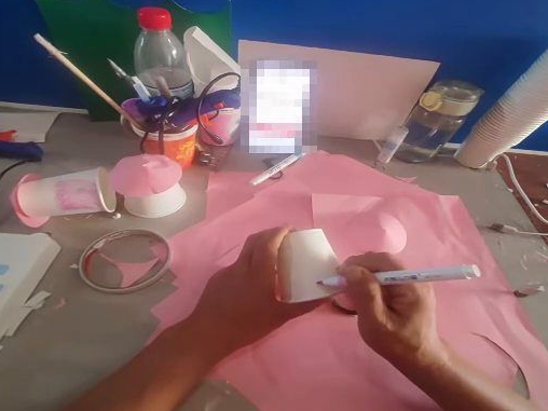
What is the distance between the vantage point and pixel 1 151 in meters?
0.451

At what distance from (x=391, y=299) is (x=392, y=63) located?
1.434ft

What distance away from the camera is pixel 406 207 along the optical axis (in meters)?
0.449

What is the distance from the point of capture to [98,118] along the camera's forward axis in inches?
20.52

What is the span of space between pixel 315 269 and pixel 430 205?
0.236m

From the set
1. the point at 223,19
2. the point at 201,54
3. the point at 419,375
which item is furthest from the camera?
the point at 201,54

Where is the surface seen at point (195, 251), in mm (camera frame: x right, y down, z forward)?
(-84, 63, 390)

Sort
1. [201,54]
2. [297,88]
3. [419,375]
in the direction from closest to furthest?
[419,375] < [201,54] < [297,88]

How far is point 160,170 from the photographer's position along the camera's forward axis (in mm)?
366

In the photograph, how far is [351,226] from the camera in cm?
41.9

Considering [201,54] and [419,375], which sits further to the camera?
[201,54]

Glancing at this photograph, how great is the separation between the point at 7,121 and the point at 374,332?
0.578 metres

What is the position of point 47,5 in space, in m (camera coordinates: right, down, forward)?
(-0.253, -0.296, 0.357)

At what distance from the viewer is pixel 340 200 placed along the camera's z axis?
17.56 inches

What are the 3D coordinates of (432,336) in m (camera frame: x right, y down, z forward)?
(0.118, 0.127, 0.270)

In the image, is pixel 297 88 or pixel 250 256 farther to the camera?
pixel 297 88

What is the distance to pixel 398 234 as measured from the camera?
1.373 ft

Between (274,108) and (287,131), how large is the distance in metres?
0.046

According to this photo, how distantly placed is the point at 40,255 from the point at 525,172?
0.673m

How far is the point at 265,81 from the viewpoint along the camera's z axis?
43.4 cm

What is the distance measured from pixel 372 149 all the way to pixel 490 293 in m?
0.303

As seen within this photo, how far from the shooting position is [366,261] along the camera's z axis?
266 millimetres

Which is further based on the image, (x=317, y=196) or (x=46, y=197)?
(x=317, y=196)
